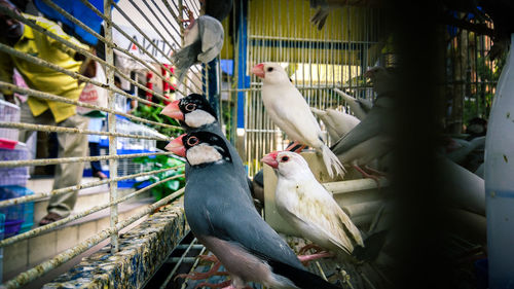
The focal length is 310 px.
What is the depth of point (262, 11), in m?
0.351
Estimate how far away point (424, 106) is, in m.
0.106
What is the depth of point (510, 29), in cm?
17.2
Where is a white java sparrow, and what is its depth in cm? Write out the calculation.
Position in the image: (293, 112)
Opposite edges: (258, 64), (341, 175)
Size in the image = sqrt((341 - 258)^2 + (175 - 64)^2) = 139 px
Real size ≈ 13.0 cm
Depth = focal length * real size / size in the image = 310 * 13.0 / 139 = 29.0 cm
